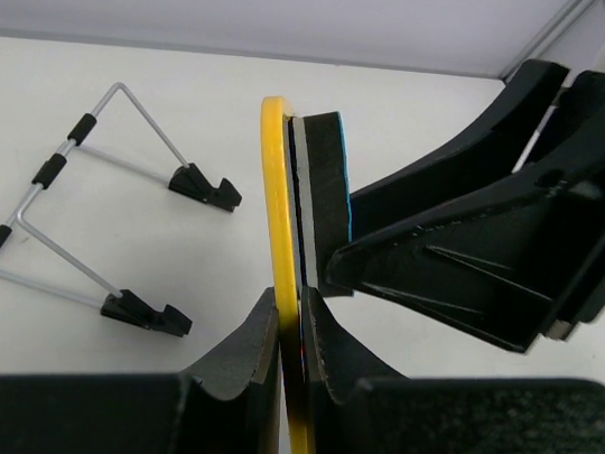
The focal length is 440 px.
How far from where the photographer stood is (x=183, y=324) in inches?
14.34

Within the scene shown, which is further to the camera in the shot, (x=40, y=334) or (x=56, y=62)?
(x=56, y=62)

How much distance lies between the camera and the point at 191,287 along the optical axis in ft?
1.328

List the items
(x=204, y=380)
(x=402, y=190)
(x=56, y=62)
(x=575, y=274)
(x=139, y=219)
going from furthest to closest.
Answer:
(x=56, y=62)
(x=139, y=219)
(x=402, y=190)
(x=575, y=274)
(x=204, y=380)

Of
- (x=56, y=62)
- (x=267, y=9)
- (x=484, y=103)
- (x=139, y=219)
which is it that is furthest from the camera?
(x=484, y=103)

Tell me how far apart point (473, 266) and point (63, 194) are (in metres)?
0.380

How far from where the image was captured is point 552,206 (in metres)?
0.147

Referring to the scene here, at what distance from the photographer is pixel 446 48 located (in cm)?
79.5

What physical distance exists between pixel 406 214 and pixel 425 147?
50.1cm

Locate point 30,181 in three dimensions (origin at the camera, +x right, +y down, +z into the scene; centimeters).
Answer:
(-25.0, -4.2, 40.1)

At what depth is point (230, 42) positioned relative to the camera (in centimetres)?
62.8

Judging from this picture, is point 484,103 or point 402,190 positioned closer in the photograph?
point 402,190

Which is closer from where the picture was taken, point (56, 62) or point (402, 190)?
point (402, 190)

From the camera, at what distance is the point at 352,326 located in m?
0.448

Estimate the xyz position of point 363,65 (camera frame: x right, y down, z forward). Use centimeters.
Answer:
(10.5, -27.6, 76.5)

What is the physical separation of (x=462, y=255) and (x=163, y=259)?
315mm

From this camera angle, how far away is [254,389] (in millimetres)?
66

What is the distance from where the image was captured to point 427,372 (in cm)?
45.1

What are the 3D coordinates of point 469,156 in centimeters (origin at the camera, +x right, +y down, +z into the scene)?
(7.1, -3.0, 18.8)

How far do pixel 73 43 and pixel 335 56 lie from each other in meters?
0.387

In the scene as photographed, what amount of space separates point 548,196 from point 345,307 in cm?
33.0

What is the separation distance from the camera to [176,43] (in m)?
0.596

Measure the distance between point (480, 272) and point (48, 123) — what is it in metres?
0.443
